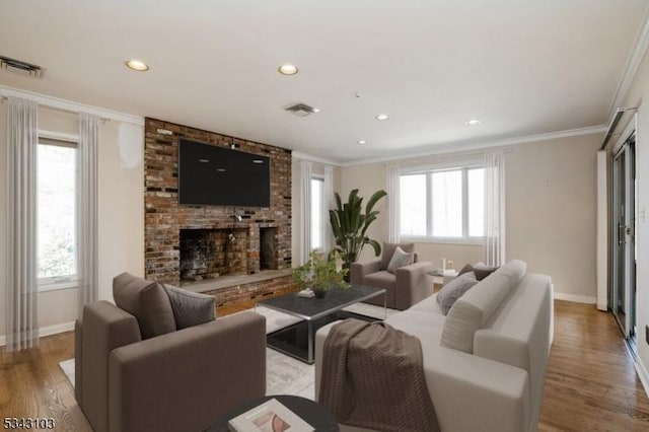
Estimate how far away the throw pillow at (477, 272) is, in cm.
270.7
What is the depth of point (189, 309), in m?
1.947
